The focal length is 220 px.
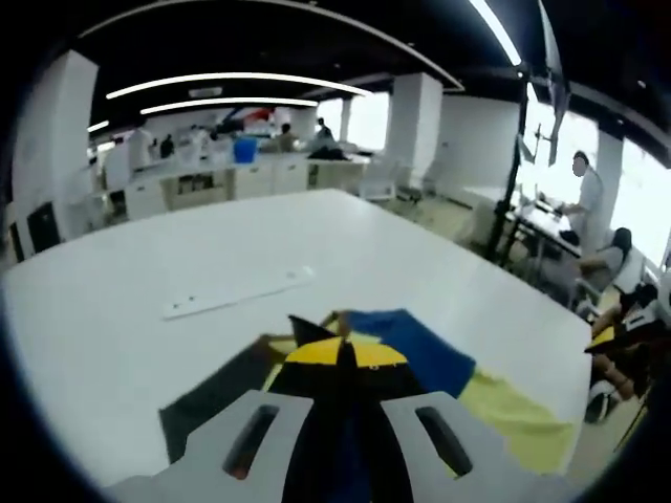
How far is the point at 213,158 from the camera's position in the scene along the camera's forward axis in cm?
176.5

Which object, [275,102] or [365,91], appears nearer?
[365,91]

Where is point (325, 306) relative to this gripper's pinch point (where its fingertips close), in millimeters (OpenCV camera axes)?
(-27, 45, 225)

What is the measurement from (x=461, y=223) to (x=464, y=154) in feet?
5.705

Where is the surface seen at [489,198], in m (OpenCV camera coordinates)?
(1.264, -0.421, 1.617)

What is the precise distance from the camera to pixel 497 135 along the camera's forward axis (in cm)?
315.8

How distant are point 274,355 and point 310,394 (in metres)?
0.214

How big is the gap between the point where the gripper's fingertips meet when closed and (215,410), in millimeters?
191

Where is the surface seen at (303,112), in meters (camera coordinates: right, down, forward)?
(-1.244, -4.104, 5.859)

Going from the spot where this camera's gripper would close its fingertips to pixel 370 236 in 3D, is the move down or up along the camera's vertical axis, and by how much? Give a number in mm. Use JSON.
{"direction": "up", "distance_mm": 80}

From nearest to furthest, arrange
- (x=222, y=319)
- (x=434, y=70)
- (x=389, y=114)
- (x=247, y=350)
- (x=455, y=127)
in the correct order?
(x=247, y=350) < (x=222, y=319) < (x=434, y=70) < (x=455, y=127) < (x=389, y=114)

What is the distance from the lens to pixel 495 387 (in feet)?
0.668

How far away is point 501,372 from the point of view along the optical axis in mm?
225

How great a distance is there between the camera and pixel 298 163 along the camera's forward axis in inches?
87.31

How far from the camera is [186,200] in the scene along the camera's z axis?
315.3 cm

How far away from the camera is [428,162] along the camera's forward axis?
3.982m

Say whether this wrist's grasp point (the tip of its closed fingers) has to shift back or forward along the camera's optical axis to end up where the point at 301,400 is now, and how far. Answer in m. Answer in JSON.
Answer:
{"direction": "back", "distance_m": 0.065}

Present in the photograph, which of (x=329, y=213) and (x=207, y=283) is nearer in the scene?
(x=207, y=283)

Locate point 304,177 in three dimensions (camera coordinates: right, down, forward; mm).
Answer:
(-431, -754, 2323)

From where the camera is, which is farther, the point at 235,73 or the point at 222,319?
the point at 235,73

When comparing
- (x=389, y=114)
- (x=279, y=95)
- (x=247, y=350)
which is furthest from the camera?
(x=279, y=95)

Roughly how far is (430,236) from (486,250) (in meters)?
0.317

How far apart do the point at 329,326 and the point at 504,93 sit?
16.419 ft

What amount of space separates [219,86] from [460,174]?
20.482 ft

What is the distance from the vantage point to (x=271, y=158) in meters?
2.379

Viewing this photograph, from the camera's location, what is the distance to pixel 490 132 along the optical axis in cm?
326.2

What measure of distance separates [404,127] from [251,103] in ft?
14.713
